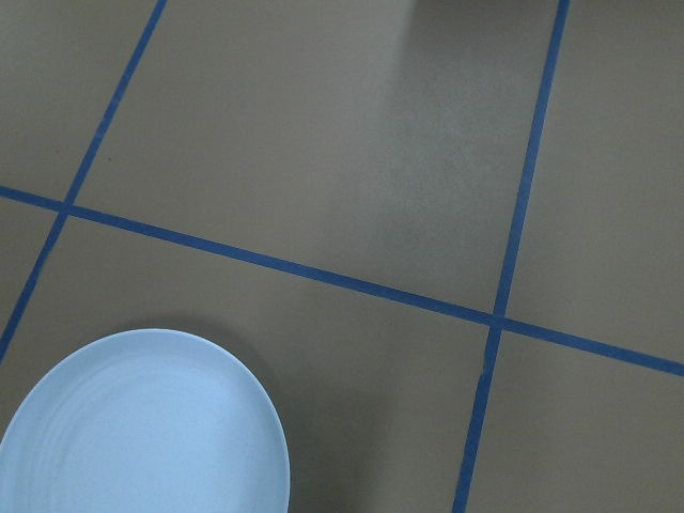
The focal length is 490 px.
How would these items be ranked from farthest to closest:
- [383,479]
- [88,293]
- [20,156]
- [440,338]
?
[20,156]
[88,293]
[440,338]
[383,479]

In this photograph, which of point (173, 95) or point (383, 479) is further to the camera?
point (173, 95)

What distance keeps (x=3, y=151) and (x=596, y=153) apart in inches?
22.16

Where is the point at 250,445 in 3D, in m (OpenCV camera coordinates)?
(-0.074, 0.151, 0.392)

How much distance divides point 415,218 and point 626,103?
22.8cm

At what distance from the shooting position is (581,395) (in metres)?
0.391

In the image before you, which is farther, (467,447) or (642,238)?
(642,238)

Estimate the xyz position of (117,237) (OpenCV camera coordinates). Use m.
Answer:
(-0.206, -0.016, 0.451)

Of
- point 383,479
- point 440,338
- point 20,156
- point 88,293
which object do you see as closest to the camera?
point 383,479

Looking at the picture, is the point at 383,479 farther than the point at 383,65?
No

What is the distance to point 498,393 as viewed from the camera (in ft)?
1.297

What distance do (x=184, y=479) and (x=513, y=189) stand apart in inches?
14.47

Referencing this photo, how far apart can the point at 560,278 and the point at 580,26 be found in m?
0.257

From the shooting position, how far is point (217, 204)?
1.489 ft

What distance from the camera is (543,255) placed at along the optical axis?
423mm

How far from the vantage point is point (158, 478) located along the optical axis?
0.391 m

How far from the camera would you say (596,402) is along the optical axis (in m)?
0.389

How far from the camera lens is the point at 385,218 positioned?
1.446 ft

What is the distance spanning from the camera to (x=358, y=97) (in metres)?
0.475

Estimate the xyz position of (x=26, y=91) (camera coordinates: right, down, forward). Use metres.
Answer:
(-0.322, -0.166, 0.499)

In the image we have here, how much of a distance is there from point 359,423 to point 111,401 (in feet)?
0.671

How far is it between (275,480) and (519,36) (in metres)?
0.459

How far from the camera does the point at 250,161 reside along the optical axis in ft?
1.521
